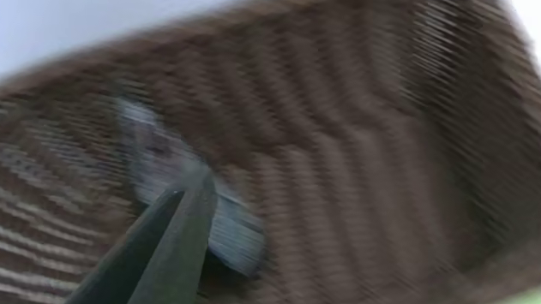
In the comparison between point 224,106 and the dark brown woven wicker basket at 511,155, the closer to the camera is the dark brown woven wicker basket at 511,155.
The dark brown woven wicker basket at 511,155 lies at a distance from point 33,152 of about 27.6cm.
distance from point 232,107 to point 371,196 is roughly 10.3cm
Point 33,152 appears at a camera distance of 36.0cm.
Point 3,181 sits 34.3cm from the camera.
